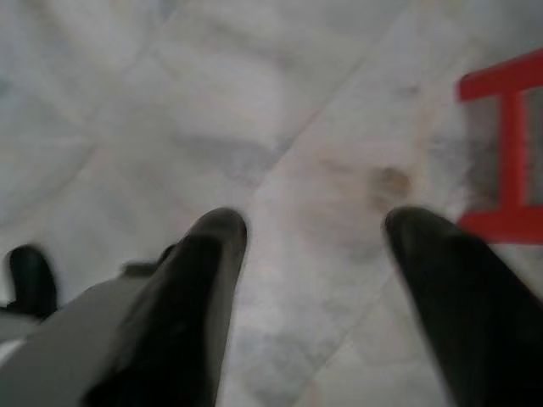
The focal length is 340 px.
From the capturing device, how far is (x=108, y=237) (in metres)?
0.631

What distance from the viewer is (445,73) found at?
67.0 cm

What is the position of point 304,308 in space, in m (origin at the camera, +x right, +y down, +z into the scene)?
(0.061, 0.200, 0.654)

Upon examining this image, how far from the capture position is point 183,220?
637mm

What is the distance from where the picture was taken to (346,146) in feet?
2.148

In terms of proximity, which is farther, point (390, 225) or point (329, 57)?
point (329, 57)

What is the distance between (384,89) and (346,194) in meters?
0.215

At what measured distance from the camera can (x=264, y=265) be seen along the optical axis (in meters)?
0.649

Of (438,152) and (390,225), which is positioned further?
(438,152)

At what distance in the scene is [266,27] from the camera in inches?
25.10

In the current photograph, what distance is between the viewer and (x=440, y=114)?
669 millimetres

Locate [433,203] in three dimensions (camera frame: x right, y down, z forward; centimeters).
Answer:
(31.7, 0.1, 67.1)

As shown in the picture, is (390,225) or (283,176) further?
(283,176)

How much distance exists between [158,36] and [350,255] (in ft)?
1.784

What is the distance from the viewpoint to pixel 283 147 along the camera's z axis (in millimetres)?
645

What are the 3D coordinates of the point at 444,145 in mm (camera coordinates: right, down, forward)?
(338, -112, 672)

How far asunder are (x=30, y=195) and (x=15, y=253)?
0.422 feet

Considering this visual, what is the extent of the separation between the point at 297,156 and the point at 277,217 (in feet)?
0.395

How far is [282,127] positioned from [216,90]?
13.9cm

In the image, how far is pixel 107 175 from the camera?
2.063ft

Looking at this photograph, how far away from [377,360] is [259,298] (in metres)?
0.260
